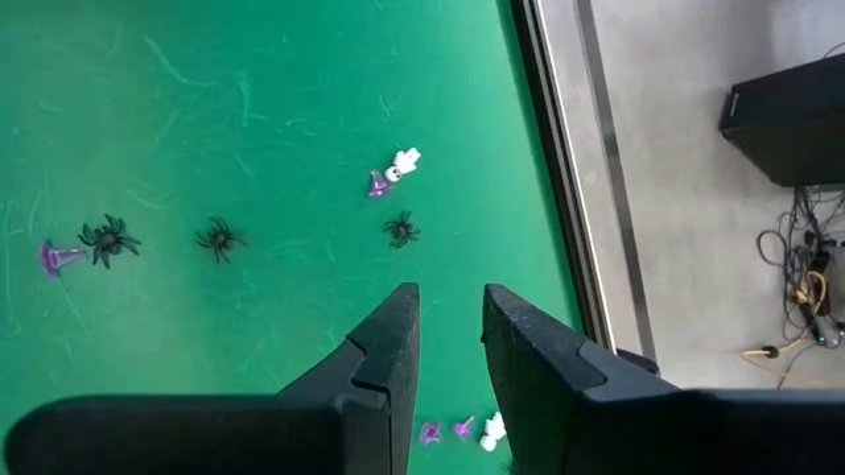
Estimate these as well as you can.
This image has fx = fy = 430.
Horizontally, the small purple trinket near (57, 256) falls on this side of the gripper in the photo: left
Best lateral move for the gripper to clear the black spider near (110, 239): right.
